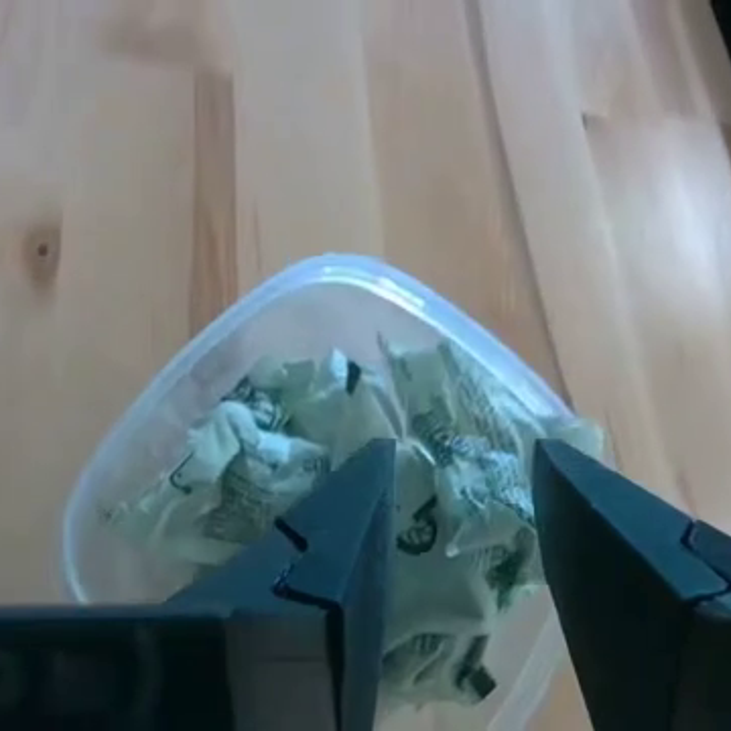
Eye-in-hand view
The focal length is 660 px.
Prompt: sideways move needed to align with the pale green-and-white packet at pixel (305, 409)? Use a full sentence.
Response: I need to move sideways to line up with the pale green-and-white packet at pixel (305, 409), and the move is 3.0 cm left.

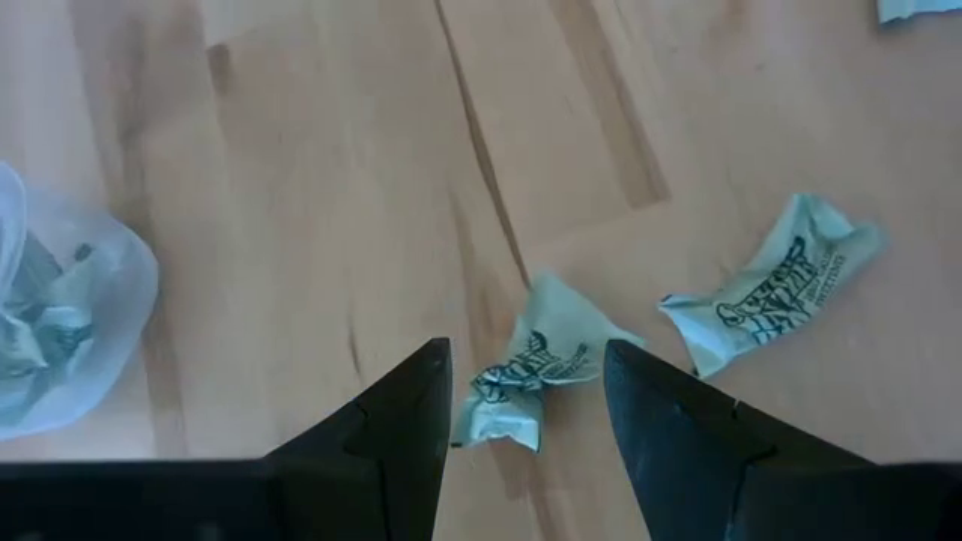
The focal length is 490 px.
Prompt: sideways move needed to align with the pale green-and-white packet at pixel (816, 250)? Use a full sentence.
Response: I need to move sideways to line up with the pale green-and-white packet at pixel (816, 250), and the move is 6.8 cm right.

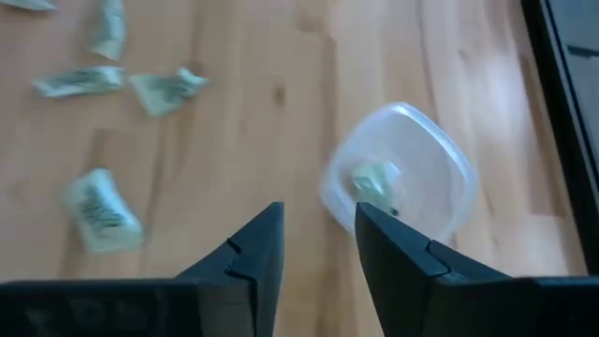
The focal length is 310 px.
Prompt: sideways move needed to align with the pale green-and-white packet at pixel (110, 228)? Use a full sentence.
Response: I need to move sideways to line up with the pale green-and-white packet at pixel (110, 228), and the move is 12.0 cm left.

